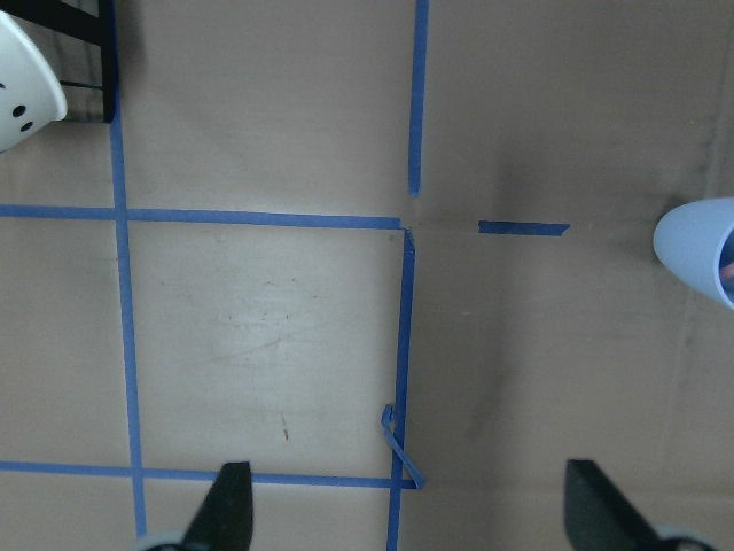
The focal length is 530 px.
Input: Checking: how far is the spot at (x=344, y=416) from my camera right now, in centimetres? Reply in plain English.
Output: Approximately 47.4 cm.
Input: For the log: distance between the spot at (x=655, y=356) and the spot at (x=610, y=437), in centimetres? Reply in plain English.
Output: 8.3 cm
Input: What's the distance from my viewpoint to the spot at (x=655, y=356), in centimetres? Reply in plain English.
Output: Looks like 45.6 cm.
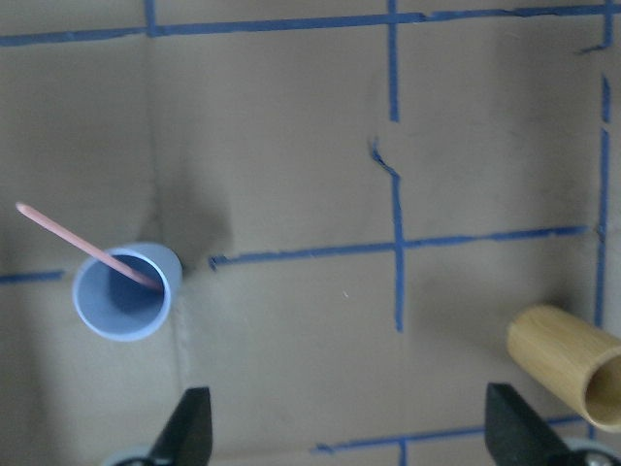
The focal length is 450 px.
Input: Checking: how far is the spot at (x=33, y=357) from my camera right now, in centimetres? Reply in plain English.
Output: Approximately 48.0 cm.
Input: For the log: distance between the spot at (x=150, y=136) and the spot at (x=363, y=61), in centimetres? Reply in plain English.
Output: 23.0 cm
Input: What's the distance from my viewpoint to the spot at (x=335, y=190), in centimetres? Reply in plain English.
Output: Looks like 47.8 cm.
